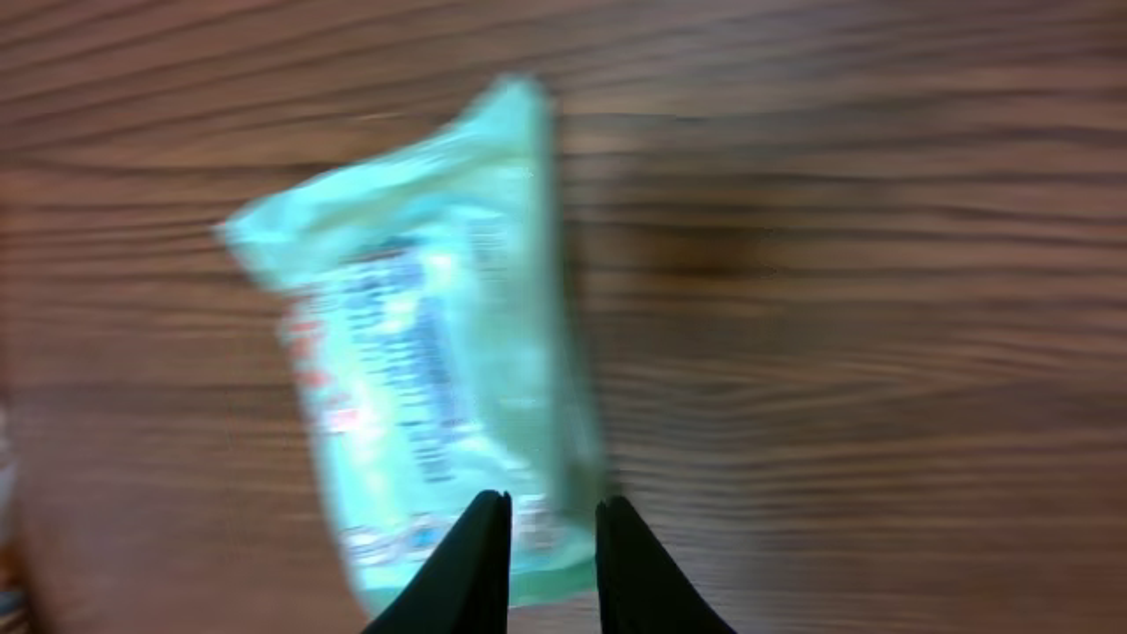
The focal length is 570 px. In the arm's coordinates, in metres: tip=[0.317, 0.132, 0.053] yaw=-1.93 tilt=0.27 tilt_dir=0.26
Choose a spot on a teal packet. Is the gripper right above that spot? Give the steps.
Teal packet: pixel (405, 245)
Going straight down, the gripper lands at: (594, 398)
Gap right in the picture ≈ -0.045 m
Gap up in the picture ≈ 0.042 m
Picture right, in the arm's axes = (cos(yaw), sin(yaw)) = (cos(-1.93), sin(-1.93)) = (-0.352, -0.936)
Picture up, in the arm's axes = (-sin(yaw), cos(yaw)) = (0.936, -0.352)
Move = gap right × picture right + gap up × picture up = -0.045 × (-0.352, -0.936) + 0.042 × (0.936, -0.352) = (0.055, 0.027) m
Goal = tip + move = (0.317, 0.132) + (0.055, 0.027) = (0.372, 0.159) m
Length of the move = √(0.055² + 0.027²) = 0.061 m
Lined up (within 0.02 m)? 0.061 ≥ 0.02, so no
